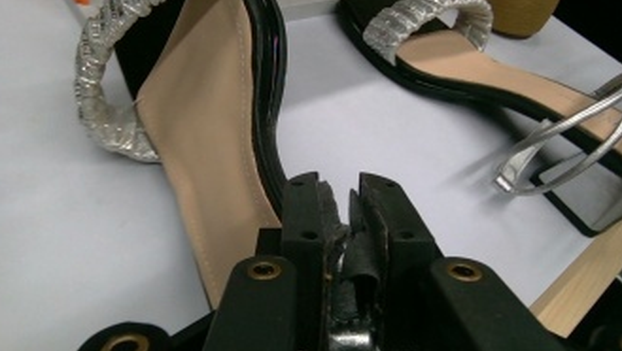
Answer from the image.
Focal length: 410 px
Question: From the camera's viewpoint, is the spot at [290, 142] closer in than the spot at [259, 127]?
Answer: no

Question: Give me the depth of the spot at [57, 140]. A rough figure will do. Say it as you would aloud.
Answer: nineteen centimetres

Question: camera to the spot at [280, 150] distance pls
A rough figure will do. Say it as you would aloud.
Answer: twenty-two centimetres

